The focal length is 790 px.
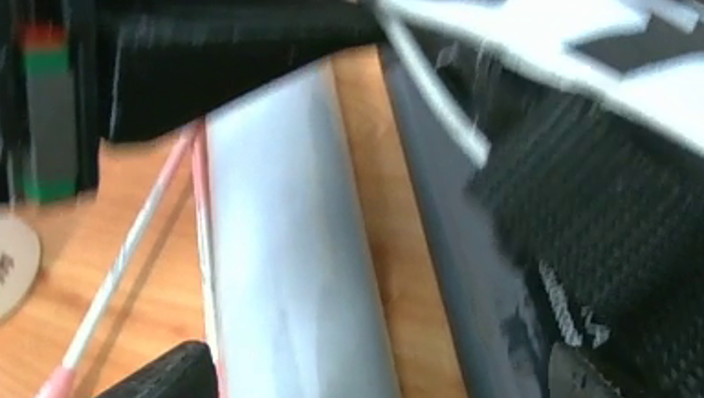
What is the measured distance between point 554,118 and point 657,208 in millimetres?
22

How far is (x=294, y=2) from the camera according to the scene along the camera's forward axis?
154 mm

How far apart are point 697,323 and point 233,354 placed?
0.664 feet

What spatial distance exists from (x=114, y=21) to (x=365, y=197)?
9.86 inches

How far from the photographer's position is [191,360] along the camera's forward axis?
5.24 inches

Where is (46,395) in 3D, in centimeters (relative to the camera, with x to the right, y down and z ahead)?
(-14.3, 9.2, 36.8)

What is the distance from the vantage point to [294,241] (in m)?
0.31

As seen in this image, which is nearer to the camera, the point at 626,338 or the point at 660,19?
the point at 626,338

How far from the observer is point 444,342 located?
0.32m

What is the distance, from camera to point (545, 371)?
8.99 inches

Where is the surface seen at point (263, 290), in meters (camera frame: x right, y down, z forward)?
(-0.033, 0.035, 0.298)

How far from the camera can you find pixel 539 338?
23.4cm

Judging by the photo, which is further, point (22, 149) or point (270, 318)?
point (270, 318)

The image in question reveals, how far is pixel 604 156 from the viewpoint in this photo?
0.12 meters

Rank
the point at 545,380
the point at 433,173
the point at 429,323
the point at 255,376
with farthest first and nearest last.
the point at 429,323 → the point at 433,173 → the point at 255,376 → the point at 545,380

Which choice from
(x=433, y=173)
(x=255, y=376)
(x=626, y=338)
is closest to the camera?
(x=626, y=338)

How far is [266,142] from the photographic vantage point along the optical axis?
34.4 cm

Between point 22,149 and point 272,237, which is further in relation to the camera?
point 272,237

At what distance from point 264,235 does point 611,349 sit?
0.21 metres

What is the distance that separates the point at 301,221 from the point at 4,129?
0.19m

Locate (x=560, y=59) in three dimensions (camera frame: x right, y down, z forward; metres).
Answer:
(0.035, -0.023, 0.131)

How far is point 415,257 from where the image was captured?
1.142 feet
